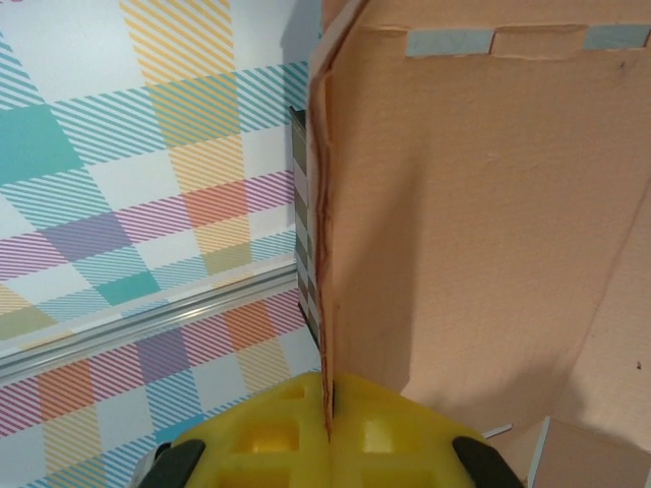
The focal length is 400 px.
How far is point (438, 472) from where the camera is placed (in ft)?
0.185

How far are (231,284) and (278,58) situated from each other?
517 mm

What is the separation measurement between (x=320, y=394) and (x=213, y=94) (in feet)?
1.324

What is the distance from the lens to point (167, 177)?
496mm

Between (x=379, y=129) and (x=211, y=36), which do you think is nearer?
(x=379, y=129)

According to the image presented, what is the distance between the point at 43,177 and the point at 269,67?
26.9 centimetres

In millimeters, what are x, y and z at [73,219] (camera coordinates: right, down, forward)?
(-308, -33, 495)

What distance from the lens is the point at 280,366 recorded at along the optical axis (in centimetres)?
78.8

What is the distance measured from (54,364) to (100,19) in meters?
0.667

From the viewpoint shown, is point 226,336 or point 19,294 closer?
point 19,294

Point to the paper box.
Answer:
[468, 203]

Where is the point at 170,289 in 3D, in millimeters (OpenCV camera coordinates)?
(-281, 82, 745)

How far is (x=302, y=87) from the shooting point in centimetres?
45.3

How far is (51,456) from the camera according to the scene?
67.5cm

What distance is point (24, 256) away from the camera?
0.518 meters

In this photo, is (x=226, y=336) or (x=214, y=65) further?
(x=226, y=336)

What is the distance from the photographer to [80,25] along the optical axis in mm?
316

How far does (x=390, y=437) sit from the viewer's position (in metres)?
0.071
